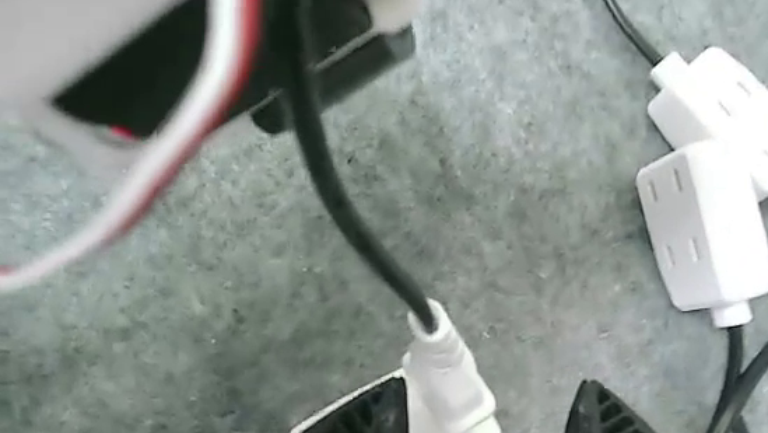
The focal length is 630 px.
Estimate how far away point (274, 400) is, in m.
0.171
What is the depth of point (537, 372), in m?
0.194
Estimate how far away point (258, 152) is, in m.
0.182
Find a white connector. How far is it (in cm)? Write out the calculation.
Location: (697, 199)
Edges: (684, 147), (732, 326)
Size in the image = sqrt((732 - 684)^2 + (326 - 147)^2) = 185 px
Real size: about 5.7 cm
Distance = focal length * real size / size in the image = 630 * 5.7 / 185 = 19.4 cm
